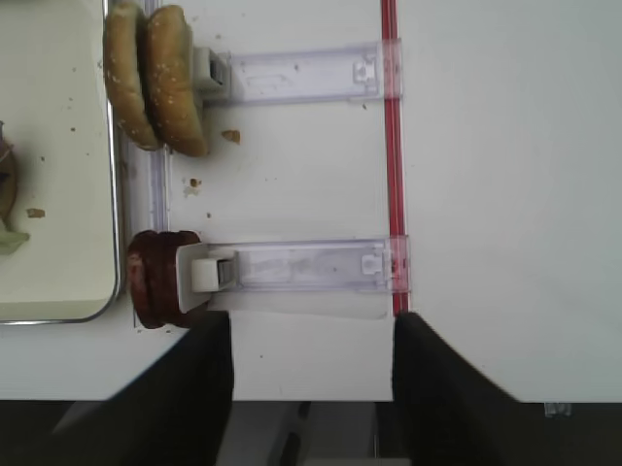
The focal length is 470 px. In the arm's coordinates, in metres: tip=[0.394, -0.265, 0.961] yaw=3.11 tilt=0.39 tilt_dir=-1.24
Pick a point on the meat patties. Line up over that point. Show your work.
Meat patties: pixel (156, 280)
Going straight down, the gripper lands at: (353, 263)
Offset right in the image ≈ -0.111 m
Offset up in the image ≈ -0.007 m
Image right, in the arm's axes = (cos(yaw), sin(yaw)) = (cos(3.11), sin(3.11)) = (-1.000, 0.032)
Image up, in the arm's axes = (-sin(yaw), cos(yaw)) = (-0.032, -1.000)
Move = offset right * image right + offset up * image up = -0.111 * (-1.000, 0.032) + (-0.007) * (-0.032, -1.000) = (0.111, 0.003) m
Target = tip + move = (0.394, -0.265) + (0.111, 0.003) = (0.505, -0.262) m
Length of the move = sqrt(0.111^2 + 0.003^2) = 0.111 m
Lined up before moving (within 0.02 m)? 0.111 >= 0.02, so no
